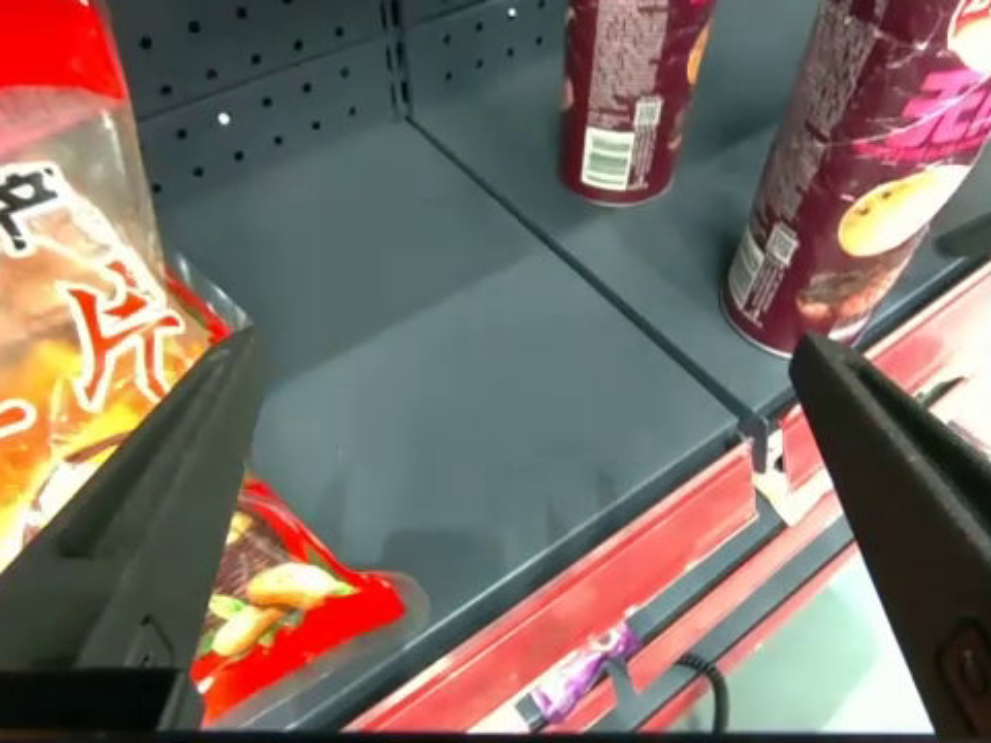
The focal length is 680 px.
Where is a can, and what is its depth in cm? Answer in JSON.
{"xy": [919, 65], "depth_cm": 20.5}
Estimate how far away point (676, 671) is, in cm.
97.9
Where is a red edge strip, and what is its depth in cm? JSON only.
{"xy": [630, 568], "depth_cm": 27.0}
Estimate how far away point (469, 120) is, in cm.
42.5
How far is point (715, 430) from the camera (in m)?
0.288
